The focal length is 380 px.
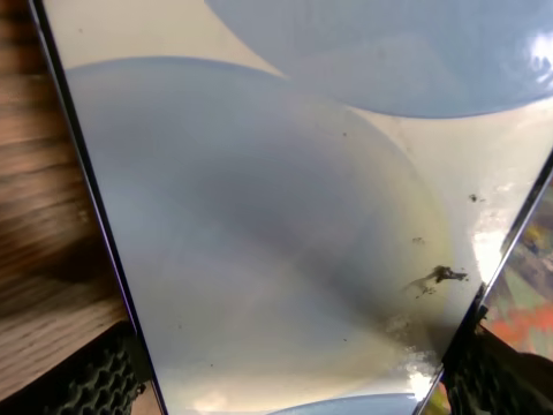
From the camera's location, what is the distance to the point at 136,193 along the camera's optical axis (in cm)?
6.5

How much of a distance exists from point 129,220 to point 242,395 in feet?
0.186

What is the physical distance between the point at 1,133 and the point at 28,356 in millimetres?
59

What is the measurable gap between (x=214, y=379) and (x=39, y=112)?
71mm

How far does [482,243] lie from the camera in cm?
7.1

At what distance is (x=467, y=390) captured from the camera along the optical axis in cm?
8.4

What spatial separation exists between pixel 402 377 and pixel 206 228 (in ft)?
0.210

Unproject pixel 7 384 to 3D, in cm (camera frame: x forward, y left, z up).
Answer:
(9.2, 6.7, -4.4)

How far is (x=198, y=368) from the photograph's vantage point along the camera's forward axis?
0.091m

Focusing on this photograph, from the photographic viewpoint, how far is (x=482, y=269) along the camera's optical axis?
7.4 cm

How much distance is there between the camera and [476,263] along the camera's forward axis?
7.4 centimetres

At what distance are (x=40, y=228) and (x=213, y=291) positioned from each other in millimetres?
38

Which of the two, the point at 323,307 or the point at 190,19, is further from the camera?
the point at 323,307

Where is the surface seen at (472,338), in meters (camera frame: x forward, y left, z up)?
(0.082, -0.044, -0.029)

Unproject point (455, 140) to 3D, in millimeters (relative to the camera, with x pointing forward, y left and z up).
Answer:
(59, -29, 11)

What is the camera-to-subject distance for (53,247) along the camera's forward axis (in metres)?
0.082

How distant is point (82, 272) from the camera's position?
0.297ft

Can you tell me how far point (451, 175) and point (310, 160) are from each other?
2.4 cm

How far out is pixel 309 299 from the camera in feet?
0.257

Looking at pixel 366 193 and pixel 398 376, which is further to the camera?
pixel 398 376

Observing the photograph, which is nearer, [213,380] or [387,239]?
[387,239]
